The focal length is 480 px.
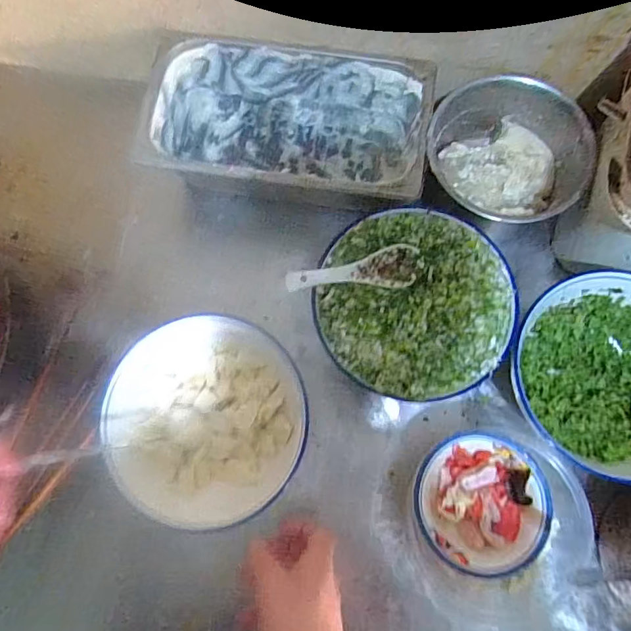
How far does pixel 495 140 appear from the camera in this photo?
0.596 meters

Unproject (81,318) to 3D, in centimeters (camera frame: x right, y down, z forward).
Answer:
(-28.7, 0.4, 58.3)

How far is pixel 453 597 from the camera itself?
494 mm

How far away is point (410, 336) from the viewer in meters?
0.444

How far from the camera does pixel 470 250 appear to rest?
18.75 inches

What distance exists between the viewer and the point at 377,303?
0.456 meters

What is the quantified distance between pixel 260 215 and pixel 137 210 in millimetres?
162

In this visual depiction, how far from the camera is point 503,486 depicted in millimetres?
462

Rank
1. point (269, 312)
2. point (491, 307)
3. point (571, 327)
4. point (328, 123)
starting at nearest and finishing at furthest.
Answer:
point (491, 307), point (571, 327), point (269, 312), point (328, 123)

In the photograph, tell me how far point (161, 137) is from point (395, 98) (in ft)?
0.921

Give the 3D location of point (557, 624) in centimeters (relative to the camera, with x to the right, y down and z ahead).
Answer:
(24.5, 31.2, 48.1)

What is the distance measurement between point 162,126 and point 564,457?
559mm

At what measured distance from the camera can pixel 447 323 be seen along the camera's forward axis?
0.452 meters

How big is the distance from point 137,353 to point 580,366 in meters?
0.461

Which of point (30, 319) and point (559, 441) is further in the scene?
point (30, 319)

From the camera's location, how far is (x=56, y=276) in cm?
59.8

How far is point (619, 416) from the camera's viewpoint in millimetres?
484

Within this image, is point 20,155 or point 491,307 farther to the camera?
point 20,155

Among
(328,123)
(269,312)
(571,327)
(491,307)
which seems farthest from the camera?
(328,123)

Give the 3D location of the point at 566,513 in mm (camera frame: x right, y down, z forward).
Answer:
(248, 195, 469)

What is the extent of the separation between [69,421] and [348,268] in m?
0.364

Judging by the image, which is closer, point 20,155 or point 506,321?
point 506,321

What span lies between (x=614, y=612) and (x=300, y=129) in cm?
65.7
